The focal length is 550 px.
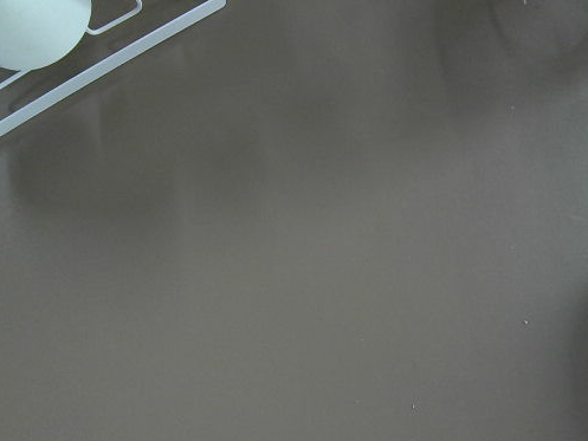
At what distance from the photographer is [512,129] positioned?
394 mm

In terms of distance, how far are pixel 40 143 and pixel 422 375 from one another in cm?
31.8

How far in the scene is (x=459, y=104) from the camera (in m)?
0.399

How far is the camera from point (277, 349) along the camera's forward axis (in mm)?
373

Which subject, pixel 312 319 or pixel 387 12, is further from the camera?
pixel 387 12

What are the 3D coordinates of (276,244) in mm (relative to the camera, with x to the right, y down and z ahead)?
(-12, 17, 387)

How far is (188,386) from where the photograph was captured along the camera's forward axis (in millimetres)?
371

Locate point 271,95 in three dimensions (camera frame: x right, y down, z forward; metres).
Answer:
(-0.016, -0.092, 0.408)

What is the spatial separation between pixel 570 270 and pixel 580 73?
146 mm

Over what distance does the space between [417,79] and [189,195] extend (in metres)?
0.186

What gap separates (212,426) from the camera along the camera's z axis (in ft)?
1.198

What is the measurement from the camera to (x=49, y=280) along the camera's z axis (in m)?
0.390

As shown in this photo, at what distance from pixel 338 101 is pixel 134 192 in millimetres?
162

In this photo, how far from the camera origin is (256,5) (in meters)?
0.422

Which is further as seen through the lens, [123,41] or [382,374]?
[123,41]

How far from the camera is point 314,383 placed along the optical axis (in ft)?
1.204

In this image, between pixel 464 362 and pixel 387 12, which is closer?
pixel 464 362

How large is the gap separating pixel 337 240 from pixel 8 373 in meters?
0.243

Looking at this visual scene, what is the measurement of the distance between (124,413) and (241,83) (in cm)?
24.7

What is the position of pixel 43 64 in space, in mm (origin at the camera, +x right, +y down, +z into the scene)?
(-147, -91, 331)

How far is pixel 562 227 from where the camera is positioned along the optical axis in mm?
378
